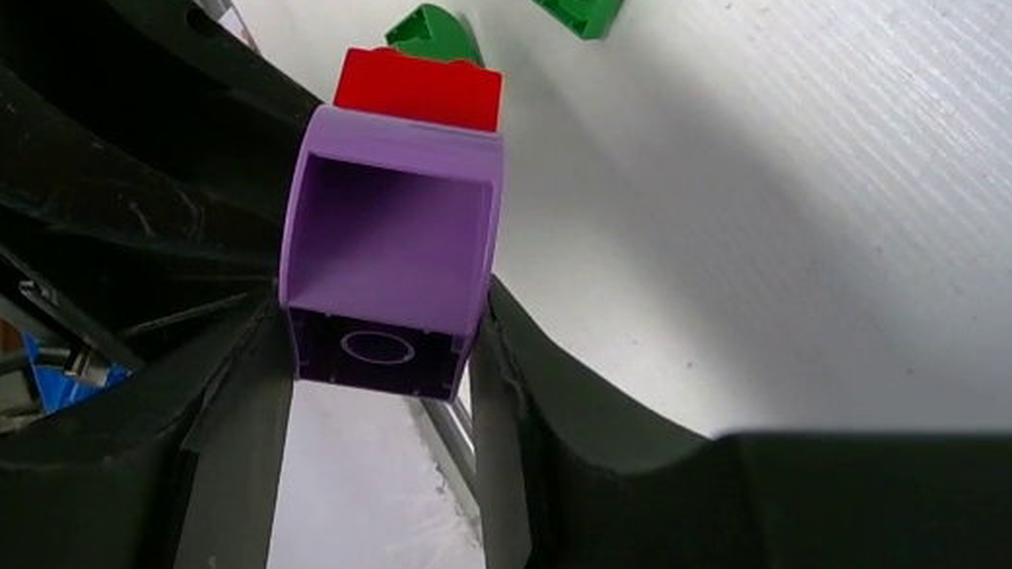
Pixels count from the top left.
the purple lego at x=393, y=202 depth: 12.2 cm.
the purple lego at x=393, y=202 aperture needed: 3.2 cm.
